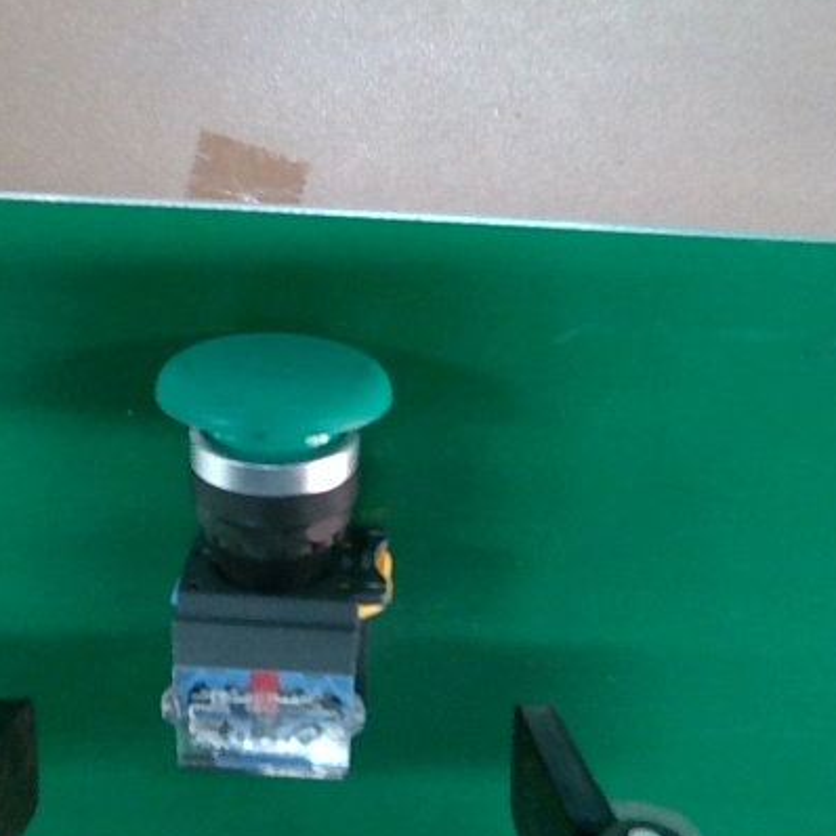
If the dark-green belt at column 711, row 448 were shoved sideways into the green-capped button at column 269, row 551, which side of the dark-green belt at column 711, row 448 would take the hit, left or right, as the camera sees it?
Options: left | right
left
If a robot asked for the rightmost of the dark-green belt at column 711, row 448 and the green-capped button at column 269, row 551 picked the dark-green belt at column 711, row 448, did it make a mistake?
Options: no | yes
no
